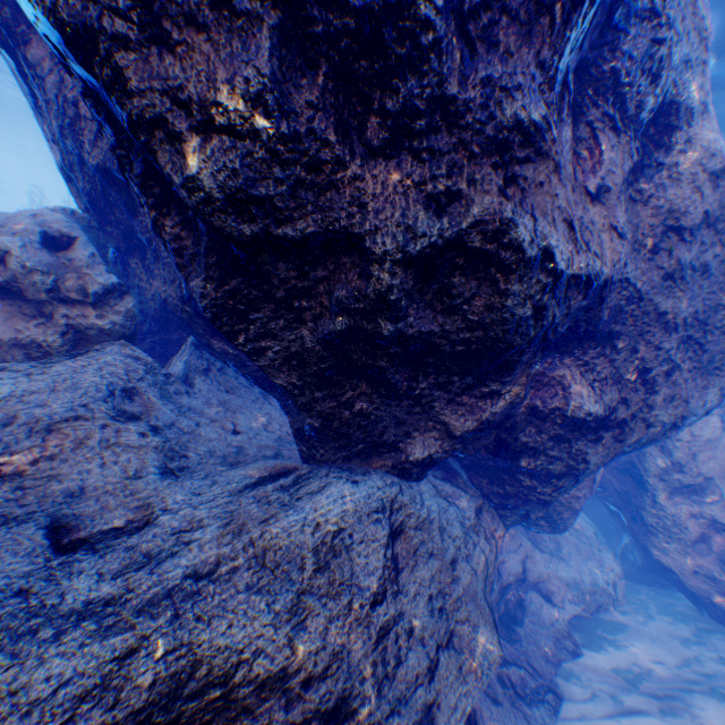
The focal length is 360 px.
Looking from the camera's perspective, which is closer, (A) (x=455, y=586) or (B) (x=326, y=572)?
(B) (x=326, y=572)

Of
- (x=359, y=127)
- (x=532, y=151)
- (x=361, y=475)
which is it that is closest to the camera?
(x=359, y=127)

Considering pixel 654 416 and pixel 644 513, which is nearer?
pixel 654 416

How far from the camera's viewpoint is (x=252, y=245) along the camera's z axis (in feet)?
7.26

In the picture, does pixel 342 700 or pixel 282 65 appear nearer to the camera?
pixel 282 65

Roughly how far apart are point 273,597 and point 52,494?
185 centimetres

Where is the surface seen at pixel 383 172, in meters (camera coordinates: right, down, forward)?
(0.12, -1.12, 2.14)

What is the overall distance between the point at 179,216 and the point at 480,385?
2.79 m

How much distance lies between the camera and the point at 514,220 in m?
2.35

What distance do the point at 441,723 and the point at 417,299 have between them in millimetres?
3557

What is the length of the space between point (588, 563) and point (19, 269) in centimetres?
1113

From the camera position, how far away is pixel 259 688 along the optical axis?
2.30 m

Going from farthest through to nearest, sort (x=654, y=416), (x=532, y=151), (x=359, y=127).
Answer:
(x=654, y=416) > (x=532, y=151) > (x=359, y=127)

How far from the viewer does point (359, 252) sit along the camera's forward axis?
2.34 metres

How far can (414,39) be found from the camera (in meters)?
1.96

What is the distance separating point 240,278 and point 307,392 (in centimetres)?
106

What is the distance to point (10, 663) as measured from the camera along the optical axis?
1.91 meters

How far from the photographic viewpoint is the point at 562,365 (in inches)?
165

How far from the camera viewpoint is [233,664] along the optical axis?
228 cm

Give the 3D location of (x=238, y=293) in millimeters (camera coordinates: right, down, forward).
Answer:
(-886, -490, 2590)

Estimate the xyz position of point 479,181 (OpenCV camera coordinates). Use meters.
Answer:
(0.73, -1.13, 2.27)

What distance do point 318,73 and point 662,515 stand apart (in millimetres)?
9258

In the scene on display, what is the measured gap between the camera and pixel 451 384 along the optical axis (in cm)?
329
